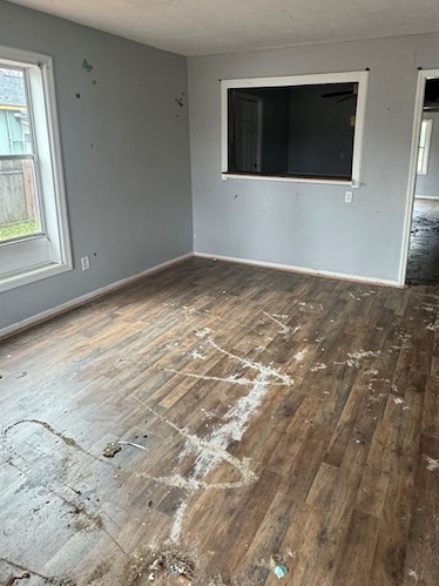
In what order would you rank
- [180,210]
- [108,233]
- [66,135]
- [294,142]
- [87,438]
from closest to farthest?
[87,438]
[66,135]
[108,233]
[180,210]
[294,142]

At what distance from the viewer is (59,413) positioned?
2.41m

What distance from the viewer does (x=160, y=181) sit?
4.44 m

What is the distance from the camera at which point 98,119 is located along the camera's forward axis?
3.55 m

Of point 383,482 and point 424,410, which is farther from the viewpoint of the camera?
point 424,410

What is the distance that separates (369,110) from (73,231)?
304cm

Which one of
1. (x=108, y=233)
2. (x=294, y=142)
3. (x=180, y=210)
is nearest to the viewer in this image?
(x=108, y=233)

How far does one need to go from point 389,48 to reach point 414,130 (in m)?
0.81

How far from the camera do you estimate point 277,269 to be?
4.68m

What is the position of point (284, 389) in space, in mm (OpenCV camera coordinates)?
(417, 574, 2529)

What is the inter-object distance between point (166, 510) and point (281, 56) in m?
4.08

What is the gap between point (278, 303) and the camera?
3.75m

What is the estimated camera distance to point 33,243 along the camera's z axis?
3475mm

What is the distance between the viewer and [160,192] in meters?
4.47

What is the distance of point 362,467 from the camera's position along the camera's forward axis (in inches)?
76.4

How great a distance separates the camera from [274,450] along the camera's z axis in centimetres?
207

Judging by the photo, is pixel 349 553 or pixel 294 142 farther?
pixel 294 142

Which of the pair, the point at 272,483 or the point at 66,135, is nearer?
the point at 272,483

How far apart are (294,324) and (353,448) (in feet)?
4.51

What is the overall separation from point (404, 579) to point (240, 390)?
1246mm

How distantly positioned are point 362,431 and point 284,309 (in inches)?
62.2

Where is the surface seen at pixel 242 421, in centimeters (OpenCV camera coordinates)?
(14, 68, 228)

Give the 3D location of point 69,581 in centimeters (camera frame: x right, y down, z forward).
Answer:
(-51, 98, 156)
